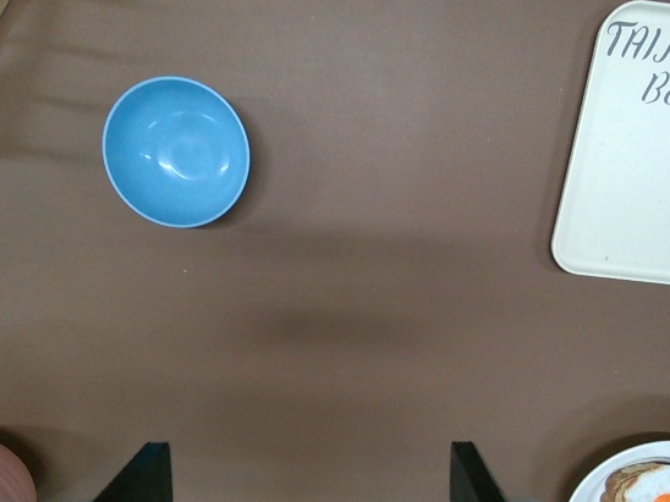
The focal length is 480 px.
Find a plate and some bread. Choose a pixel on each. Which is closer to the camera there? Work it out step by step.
Plate: at (644, 209), depth ≈ 49.2 cm
Bread: at (625, 478), depth ≈ 54.5 cm
Comparison: 49.2 < 54.5
Closer: plate
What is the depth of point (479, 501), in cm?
11.4
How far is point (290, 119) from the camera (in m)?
0.47
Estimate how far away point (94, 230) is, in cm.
50.0
